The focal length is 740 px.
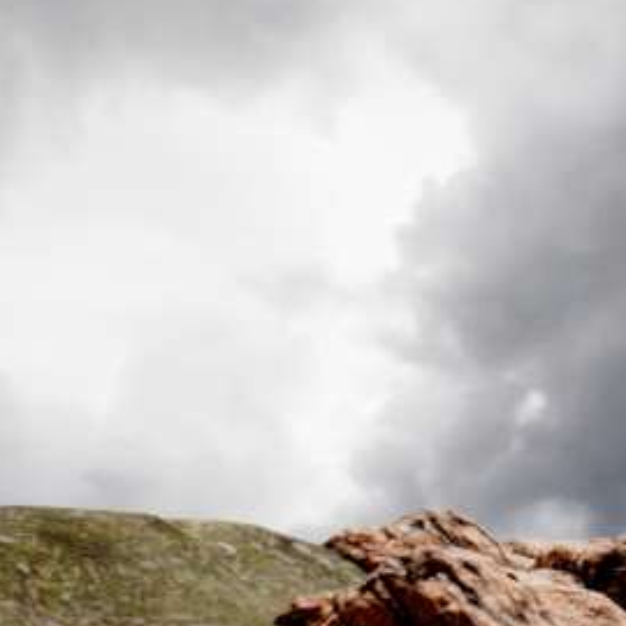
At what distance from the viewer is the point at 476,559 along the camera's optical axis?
119 feet

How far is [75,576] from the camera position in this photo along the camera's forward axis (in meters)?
40.0

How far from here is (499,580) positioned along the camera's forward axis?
116ft

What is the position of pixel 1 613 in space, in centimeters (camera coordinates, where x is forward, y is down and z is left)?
(3574, 1402, 1371)

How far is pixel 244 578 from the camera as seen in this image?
46.7 metres

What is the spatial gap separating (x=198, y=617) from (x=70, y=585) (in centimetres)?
739

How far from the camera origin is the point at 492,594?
3398cm

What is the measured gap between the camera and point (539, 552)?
2736 inches

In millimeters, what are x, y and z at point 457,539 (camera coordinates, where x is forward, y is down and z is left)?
(57924, 18873, -11899)

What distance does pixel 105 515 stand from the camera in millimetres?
49968

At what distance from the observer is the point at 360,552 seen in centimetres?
5683

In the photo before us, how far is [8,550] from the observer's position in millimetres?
41543

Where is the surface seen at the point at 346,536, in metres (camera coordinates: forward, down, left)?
(58.20, 18.29, -2.84)

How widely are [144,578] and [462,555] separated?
17.0m
